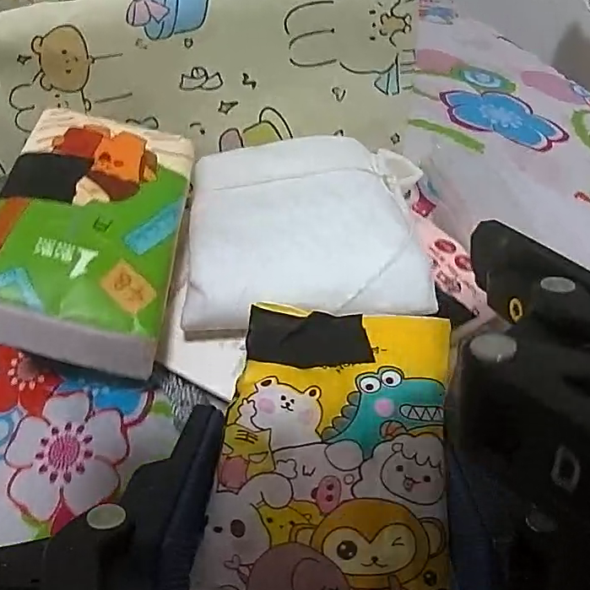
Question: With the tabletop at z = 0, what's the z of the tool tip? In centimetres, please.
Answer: 1.6

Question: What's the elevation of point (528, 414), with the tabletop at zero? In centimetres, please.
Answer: 7.9

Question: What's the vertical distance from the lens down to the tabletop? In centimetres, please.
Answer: 13.2

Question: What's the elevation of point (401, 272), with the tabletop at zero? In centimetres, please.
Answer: 3.7

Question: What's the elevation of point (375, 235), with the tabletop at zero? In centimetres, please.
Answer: 3.9

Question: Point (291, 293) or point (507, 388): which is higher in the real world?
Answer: point (507, 388)

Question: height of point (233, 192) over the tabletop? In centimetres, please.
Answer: 4.1

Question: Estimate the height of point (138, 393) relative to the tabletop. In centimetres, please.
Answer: 0.0

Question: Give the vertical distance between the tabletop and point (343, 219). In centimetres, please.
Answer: 4.0

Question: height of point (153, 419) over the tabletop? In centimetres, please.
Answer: 0.0

